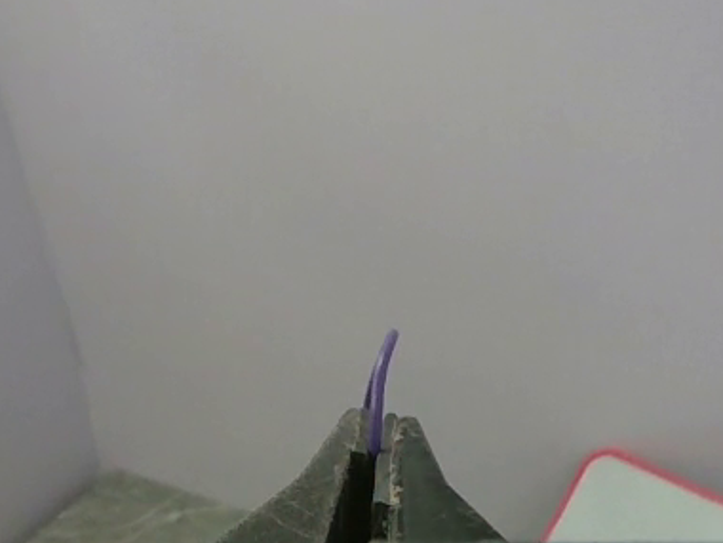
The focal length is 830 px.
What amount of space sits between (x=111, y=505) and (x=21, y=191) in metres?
0.391

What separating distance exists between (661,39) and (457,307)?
287mm

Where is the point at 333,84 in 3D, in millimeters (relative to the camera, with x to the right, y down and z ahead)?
(-22, -158, 722)

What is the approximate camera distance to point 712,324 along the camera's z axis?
0.631 metres

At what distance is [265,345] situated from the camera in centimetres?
88.7

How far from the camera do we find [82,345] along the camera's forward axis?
3.443 ft

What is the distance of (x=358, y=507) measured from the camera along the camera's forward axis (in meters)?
0.096

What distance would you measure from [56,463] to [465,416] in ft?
1.840

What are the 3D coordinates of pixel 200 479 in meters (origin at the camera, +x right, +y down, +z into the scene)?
(-0.200, 0.259, 1.029)

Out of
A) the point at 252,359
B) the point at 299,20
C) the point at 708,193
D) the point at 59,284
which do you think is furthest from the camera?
the point at 59,284

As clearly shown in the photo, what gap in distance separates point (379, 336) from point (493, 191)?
0.649 ft

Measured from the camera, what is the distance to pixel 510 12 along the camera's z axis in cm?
62.0

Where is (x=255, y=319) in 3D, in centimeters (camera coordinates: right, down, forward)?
(-11.0, 5.1, 87.8)

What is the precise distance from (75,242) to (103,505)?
1.072 feet

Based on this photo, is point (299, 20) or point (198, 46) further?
point (198, 46)

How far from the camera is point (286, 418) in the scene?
0.913 m

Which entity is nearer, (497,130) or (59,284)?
(497,130)

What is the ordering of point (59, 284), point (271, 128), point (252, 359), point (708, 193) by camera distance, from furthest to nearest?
point (59, 284) → point (252, 359) → point (271, 128) → point (708, 193)

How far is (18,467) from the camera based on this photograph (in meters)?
0.998

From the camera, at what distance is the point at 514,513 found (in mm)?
801

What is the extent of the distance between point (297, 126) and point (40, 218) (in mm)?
396

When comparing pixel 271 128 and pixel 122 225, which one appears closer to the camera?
pixel 271 128

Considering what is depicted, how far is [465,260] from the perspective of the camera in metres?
0.723
